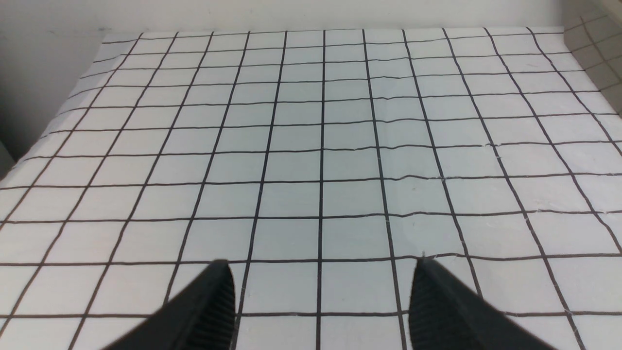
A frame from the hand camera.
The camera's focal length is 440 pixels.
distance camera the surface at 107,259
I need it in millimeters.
282 millimeters.
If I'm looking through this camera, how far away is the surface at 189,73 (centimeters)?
46.1 centimeters.
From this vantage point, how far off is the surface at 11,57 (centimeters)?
56.9 centimeters.
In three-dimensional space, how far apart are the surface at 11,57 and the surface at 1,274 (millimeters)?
415 millimeters.
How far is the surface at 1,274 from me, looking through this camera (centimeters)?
27.4 centimeters.
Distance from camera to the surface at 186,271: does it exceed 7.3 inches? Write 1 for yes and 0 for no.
1
